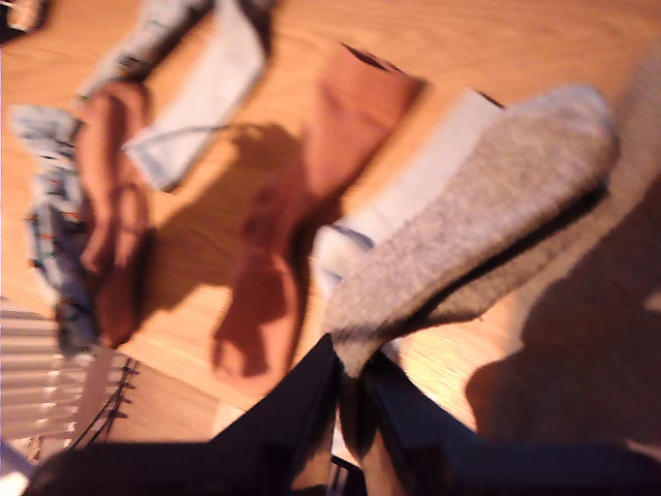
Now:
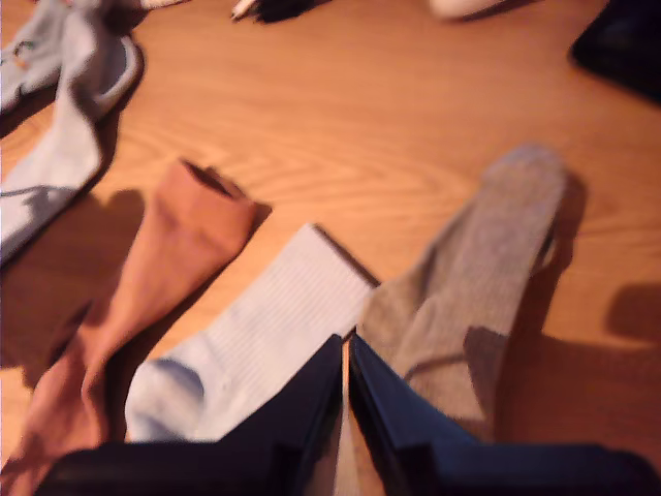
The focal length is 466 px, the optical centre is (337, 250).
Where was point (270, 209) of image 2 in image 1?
[426, 82]
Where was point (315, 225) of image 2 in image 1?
[475, 91]
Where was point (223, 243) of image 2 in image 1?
[384, 120]
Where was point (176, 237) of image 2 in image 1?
[341, 119]
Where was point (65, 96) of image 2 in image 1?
[229, 2]
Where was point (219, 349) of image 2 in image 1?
[387, 217]
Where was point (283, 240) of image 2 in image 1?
[442, 111]
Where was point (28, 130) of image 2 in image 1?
[195, 44]
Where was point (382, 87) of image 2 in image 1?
out of view
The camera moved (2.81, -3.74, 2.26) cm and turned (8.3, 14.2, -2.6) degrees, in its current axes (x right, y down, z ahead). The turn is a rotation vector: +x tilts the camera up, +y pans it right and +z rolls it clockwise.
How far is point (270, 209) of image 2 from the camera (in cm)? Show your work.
Match in image 1: (426, 82)
Lens distortion: small
Without the rotation = (426, 82) rotated by (-8.3, -14.2, 2.6) degrees = (314, 159)
Parallax in y = 159 - 209 = -50 px
Pixels from centre = 159 - 250 = -91 px
Depth = (focal length × move down - pixels from centre × move ahead) / parallax = (466 × (-3.74) - (-91) × 2.26) / (-50) = (-1742.84 - (-205.66)) / (-50) = -1537.18 / (-50) = 30.7 cm
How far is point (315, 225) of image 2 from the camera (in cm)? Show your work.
Match in image 1: (475, 91)
Lens distortion: small
Without the rotation = (475, 91) rotated by (-8.3, -14.2, 2.6) degrees = (358, 172)
Parallax in y = 172 - 225 = -53 px
Pixels from centre = 172 - 250 = -78 px
Depth = (focal length × move down - pixels from centre × move ahead) / parallax = (466 × (-3.74) - (-78) × 2.26) / (-53) = (-1742.84 - (-176.28)) / (-53) = -1566.56 / (-53) = 29.6 cm
